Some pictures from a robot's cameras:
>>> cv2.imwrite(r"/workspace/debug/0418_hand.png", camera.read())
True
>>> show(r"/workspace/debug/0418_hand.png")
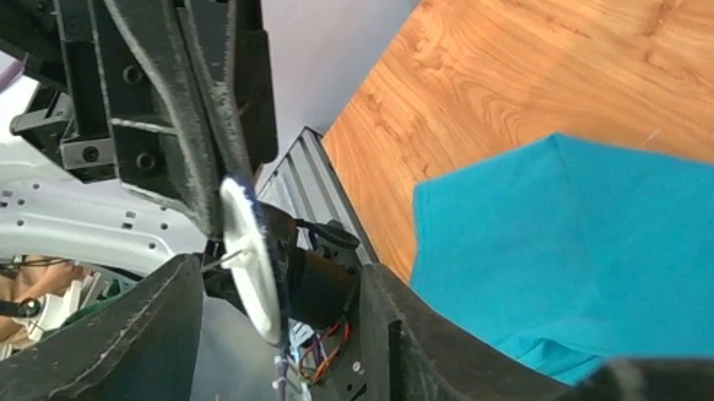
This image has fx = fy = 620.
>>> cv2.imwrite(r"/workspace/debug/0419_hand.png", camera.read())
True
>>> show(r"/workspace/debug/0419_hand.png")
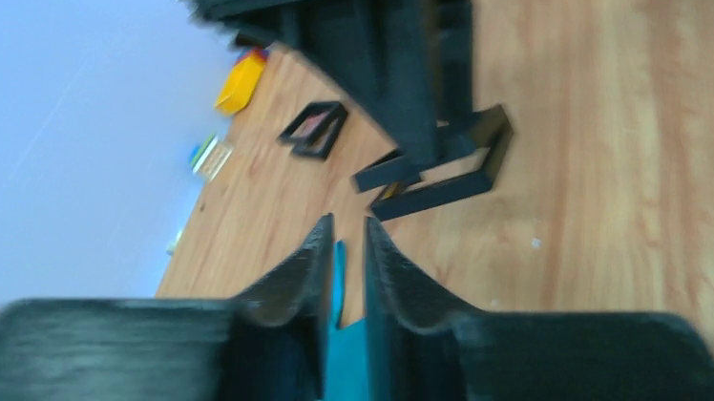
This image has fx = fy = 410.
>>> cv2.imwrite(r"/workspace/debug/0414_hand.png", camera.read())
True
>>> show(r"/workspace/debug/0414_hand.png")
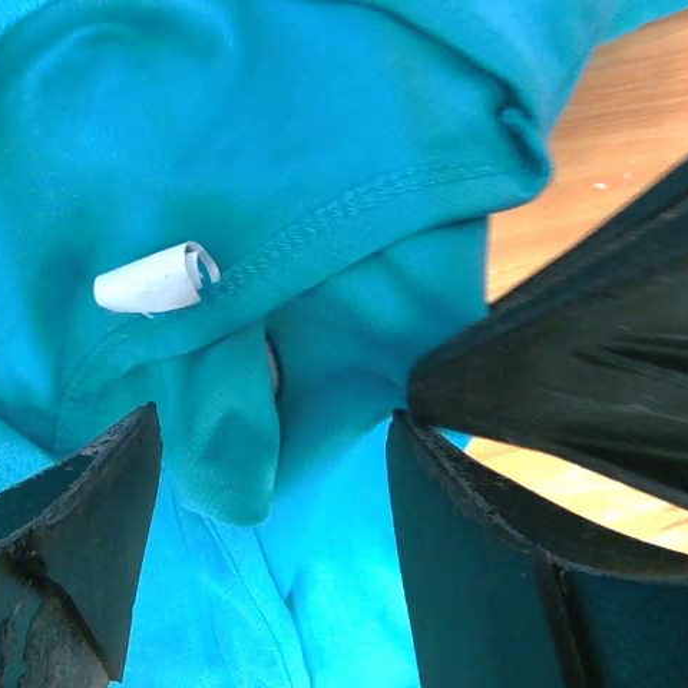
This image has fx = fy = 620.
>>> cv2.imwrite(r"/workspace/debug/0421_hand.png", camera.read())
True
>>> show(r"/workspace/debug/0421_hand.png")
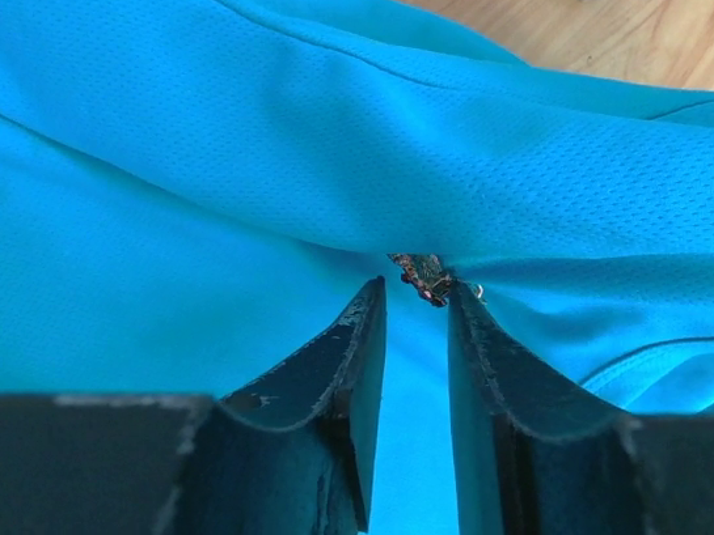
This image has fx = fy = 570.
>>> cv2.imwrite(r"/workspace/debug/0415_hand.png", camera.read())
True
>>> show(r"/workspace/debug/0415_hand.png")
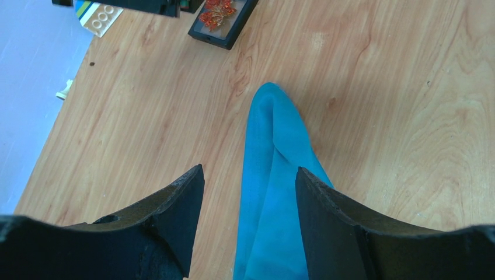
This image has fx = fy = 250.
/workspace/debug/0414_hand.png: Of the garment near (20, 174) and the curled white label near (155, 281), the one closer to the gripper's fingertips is the curled white label.
